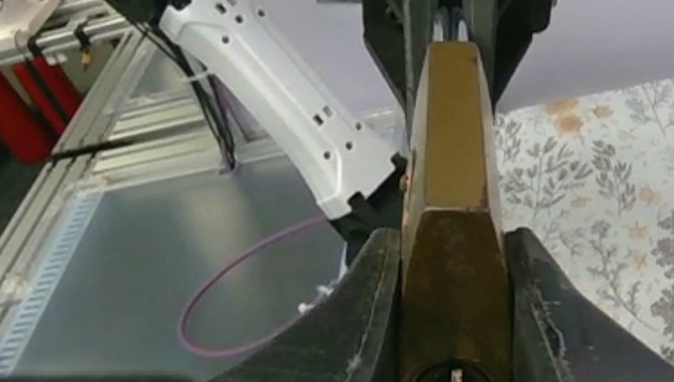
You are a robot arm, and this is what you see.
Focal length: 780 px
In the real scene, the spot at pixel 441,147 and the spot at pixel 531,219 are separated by 62.7 cm, point to point.
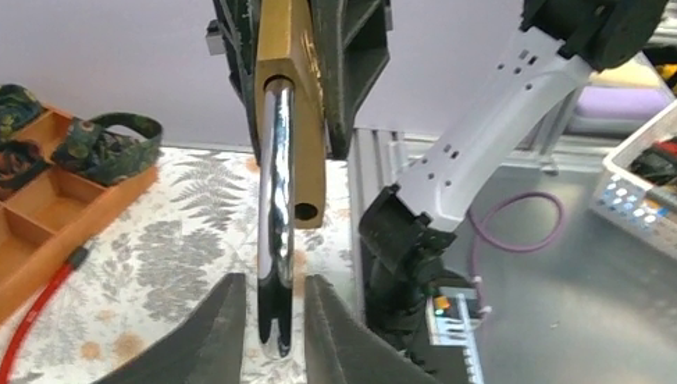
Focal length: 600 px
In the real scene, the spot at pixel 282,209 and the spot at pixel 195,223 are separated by 63.2 cm, point to point.
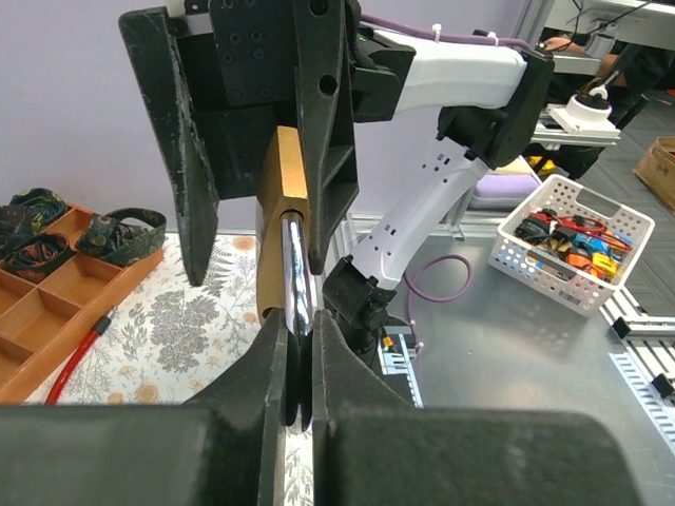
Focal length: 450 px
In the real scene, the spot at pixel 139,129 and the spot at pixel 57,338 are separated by 37.5 cm, point to point.
